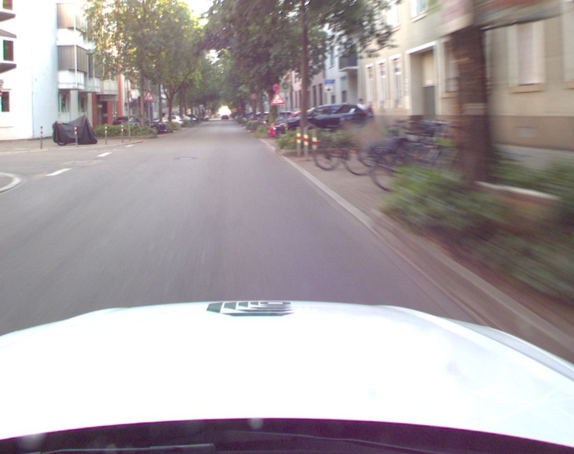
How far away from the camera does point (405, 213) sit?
628 centimetres

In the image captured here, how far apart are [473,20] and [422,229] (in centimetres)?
218

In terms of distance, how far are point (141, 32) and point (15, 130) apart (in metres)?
10.1

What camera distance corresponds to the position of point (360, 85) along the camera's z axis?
104 ft

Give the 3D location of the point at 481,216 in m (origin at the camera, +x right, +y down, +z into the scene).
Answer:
(1.81, -0.14, 5.17)

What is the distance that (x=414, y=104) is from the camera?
934 inches

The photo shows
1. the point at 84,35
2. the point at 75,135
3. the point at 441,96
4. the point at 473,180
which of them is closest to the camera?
the point at 473,180

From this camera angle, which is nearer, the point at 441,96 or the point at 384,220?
the point at 384,220

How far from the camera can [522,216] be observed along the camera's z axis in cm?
460

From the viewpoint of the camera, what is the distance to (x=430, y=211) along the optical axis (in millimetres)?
5610

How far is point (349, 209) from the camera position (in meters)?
7.97

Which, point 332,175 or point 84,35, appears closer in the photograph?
point 332,175

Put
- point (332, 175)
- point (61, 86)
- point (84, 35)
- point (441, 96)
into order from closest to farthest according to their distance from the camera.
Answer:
1. point (332, 175)
2. point (441, 96)
3. point (61, 86)
4. point (84, 35)

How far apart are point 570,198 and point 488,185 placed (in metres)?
0.66

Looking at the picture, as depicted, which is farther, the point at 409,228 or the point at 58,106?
the point at 58,106

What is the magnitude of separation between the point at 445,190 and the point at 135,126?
30.5 m

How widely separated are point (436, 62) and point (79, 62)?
2432cm

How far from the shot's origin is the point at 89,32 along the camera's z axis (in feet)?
117

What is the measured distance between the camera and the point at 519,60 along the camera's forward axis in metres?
14.9

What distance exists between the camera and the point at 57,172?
13.3 meters

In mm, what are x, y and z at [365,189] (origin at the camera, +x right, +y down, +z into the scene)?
(1371, -702, 9518)

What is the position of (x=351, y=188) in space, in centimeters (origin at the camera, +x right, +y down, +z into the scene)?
(116, -76, 984)

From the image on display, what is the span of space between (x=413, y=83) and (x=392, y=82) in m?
2.53
